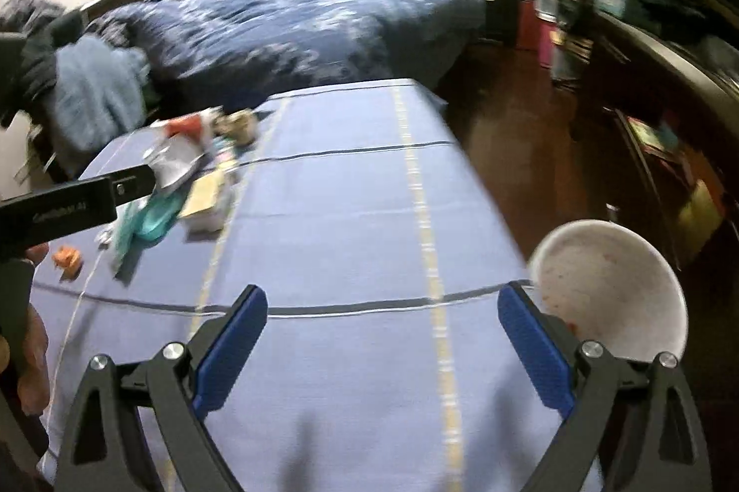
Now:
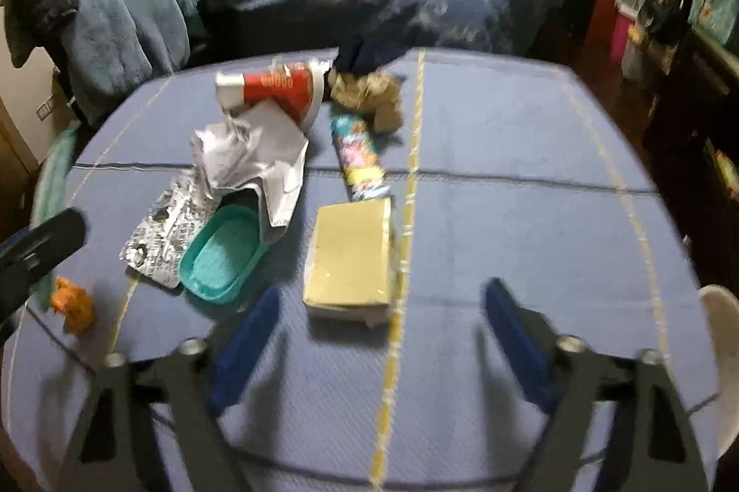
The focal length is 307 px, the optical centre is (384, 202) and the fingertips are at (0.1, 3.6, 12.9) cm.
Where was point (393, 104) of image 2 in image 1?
[245, 126]
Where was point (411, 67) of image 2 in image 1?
[276, 103]
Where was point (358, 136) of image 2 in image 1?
[228, 148]
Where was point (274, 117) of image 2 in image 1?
[181, 142]
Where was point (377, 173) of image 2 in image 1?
[233, 163]
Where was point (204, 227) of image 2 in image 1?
[146, 206]
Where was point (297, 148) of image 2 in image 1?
[193, 158]
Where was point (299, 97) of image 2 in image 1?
[196, 130]
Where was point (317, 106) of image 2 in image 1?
[208, 135]
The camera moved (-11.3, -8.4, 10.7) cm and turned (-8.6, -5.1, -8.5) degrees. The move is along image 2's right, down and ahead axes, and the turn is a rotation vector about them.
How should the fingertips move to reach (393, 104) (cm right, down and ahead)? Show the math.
Match in image 1: (245, 126)
Lens distortion: too large to triangulate
Depth ≈ 19.4 cm
Right of the camera ≈ 0.6 cm
Down from the camera ≈ -6.4 cm
Offset = (right, down, depth) - fingertips = (0.6, -6.4, 19.4) - (0.1, 3.6, 12.9) = (0.5, -10.0, 6.5) cm
Is that point where the fingertips would close? no
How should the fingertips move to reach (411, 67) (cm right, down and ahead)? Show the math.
Match in image 1: (276, 103)
Lens distortion: too large to triangulate
Depth ≈ 27.7 cm
Right of the camera ≈ 2.6 cm
Down from the camera ≈ -13.1 cm
Offset = (right, down, depth) - fingertips = (2.6, -13.1, 27.7) - (0.1, 3.6, 12.9) = (2.5, -16.7, 14.8) cm
Is that point where the fingertips would close? no
